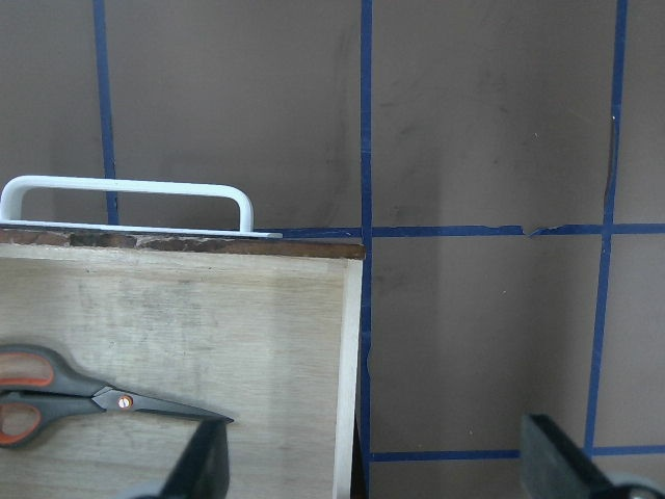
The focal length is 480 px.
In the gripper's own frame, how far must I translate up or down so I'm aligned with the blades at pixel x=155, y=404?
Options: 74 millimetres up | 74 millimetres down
74 millimetres down
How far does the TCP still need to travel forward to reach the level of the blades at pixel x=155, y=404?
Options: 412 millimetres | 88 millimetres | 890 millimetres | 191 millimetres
191 millimetres
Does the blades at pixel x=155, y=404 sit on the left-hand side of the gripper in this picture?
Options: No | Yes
Yes
